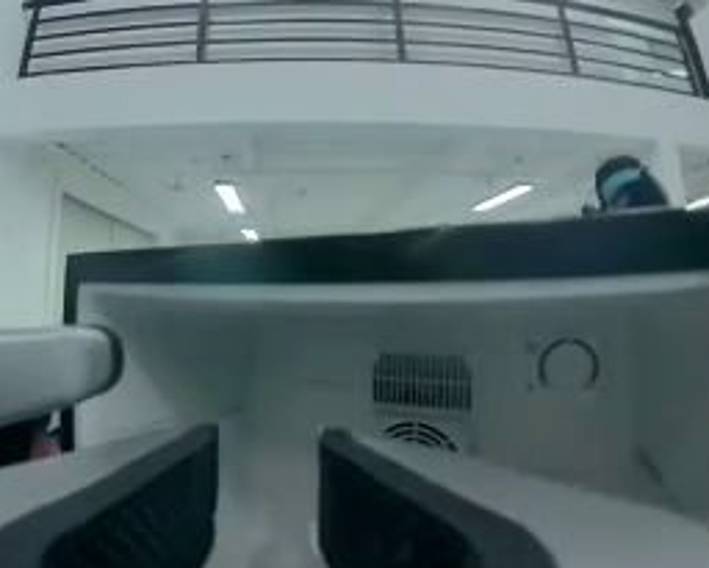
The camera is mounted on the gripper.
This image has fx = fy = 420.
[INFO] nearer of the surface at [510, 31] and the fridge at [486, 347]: the fridge at [486, 347]
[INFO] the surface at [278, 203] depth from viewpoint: 5.97 metres
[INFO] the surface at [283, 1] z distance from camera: 2.84 metres
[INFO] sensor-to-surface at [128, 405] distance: 0.29 metres
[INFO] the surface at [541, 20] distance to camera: 3.25 metres
